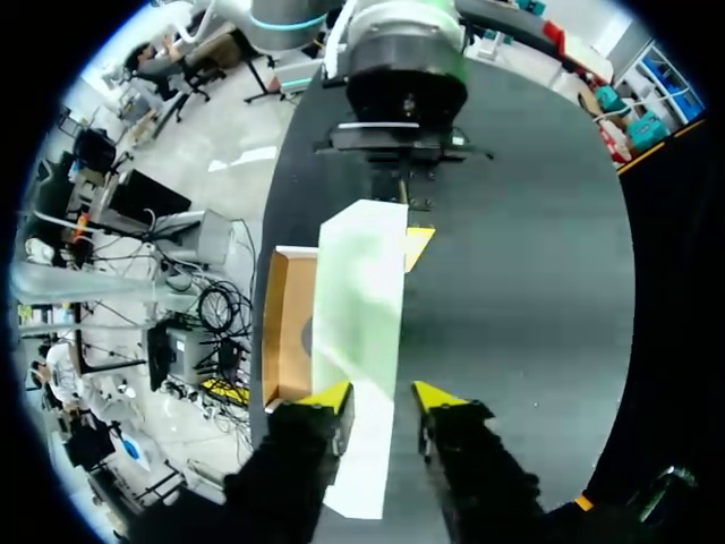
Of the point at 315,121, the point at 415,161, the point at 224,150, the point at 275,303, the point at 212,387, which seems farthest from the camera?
the point at 224,150

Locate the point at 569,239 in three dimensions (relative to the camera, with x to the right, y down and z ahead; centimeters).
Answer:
(30.4, -7.9, 28.1)

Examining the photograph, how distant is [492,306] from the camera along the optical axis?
0.28 meters

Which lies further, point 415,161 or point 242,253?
point 242,253

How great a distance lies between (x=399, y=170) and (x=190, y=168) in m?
1.93

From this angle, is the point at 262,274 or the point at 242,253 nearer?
the point at 262,274

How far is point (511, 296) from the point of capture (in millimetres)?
279

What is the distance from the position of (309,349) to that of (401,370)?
0.383 ft

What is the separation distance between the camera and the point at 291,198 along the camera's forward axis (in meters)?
0.30

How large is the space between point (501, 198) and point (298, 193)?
0.29 metres

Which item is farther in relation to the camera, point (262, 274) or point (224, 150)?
point (224, 150)

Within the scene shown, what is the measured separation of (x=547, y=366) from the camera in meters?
0.27

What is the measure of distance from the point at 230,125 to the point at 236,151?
36.4 centimetres

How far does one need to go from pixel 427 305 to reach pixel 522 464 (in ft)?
1.06

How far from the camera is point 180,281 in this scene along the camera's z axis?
864 millimetres

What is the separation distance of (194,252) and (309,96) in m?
0.81

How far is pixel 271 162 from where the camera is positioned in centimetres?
111.7

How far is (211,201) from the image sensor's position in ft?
3.70

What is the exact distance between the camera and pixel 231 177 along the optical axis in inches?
44.48

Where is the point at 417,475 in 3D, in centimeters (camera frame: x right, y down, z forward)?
(5.7, 27.0, 26.5)

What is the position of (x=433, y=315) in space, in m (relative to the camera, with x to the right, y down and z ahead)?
(0.067, 0.031, 0.281)

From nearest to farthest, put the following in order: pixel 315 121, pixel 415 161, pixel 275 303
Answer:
pixel 415 161 → pixel 275 303 → pixel 315 121

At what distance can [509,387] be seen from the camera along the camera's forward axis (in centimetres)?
27.0
